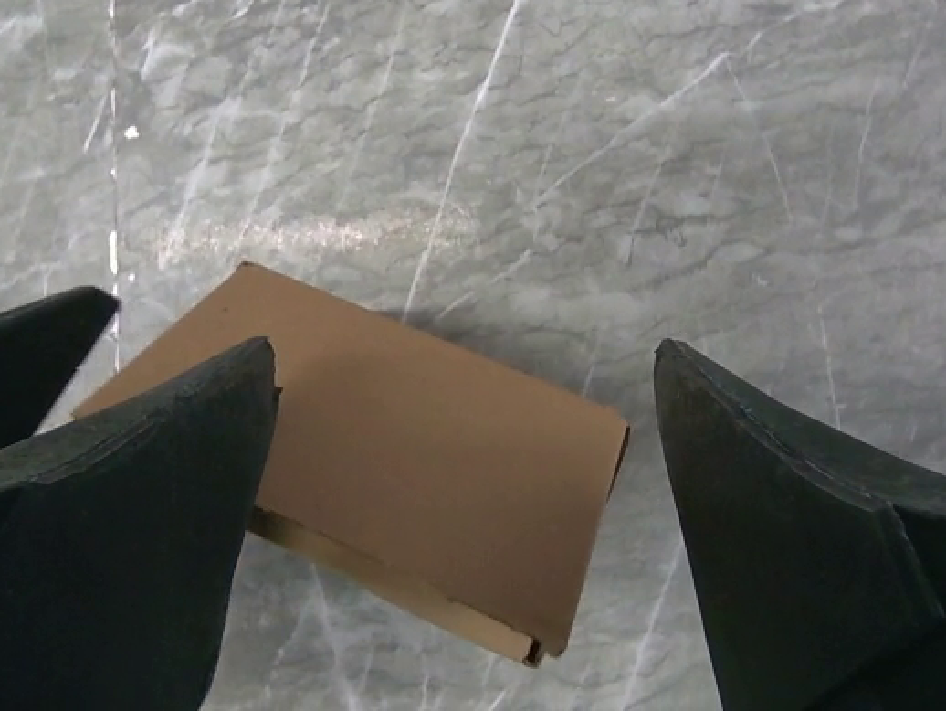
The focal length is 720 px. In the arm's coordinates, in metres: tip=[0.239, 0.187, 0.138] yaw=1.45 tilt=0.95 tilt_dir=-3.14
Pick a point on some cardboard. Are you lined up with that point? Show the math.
Cardboard: pixel (384, 406)
Spot straight below the gripper: (533, 340)
Offset right in the picture ≈ -0.024 m
Offset up in the picture ≈ -0.013 m
Picture right, in the arm's axes = (cos(yaw), sin(yaw)) = (cos(1.45), sin(1.45)) = (0.121, 0.993)
Picture up, in the arm's axes = (-sin(yaw), cos(yaw)) = (-0.993, 0.121)
Move = offset right × picture right + offset up × picture up = -0.024 × (0.121, 0.993) + (-0.013) × (-0.993, 0.121) = (0.010, -0.025) m
Goal = tip + move = (0.239, 0.187) + (0.010, -0.025) = (0.249, 0.162) m
Length of the move = √(0.010² + (-0.025)²) = 0.027 m
Lined up (within 0.02 m)? 0.027 ≥ 0.02, so no
